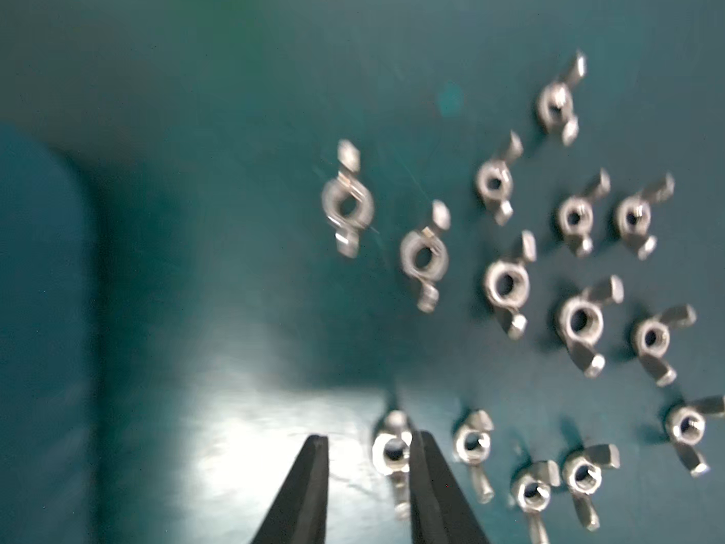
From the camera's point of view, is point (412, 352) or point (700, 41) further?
point (700, 41)

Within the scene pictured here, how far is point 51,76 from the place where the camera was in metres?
0.138

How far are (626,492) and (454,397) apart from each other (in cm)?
9.6

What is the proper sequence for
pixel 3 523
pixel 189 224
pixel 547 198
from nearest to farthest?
pixel 3 523
pixel 189 224
pixel 547 198

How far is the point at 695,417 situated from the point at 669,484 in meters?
0.033

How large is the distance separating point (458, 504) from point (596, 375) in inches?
5.44

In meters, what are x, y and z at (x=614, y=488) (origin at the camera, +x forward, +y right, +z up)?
(0.173, 0.119, -0.096)

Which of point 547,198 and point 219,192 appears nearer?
point 219,192

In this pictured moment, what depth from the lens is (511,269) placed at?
6.24 inches

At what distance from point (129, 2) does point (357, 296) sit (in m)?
0.155

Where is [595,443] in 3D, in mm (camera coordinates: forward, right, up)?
(170, 109, -75)

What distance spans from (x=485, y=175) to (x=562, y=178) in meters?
0.040

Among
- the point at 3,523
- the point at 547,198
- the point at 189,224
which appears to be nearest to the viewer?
the point at 3,523

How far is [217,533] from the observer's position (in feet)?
0.470

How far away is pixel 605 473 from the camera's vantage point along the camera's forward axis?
0.172m

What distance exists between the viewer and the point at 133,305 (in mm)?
140

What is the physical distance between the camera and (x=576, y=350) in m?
0.164

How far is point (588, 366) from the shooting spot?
0.538ft

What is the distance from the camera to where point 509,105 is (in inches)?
6.50

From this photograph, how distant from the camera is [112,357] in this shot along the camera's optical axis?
5.44 inches

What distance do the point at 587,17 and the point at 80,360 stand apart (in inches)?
10.36

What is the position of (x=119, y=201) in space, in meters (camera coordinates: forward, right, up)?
(0.140, -0.103, 0.028)
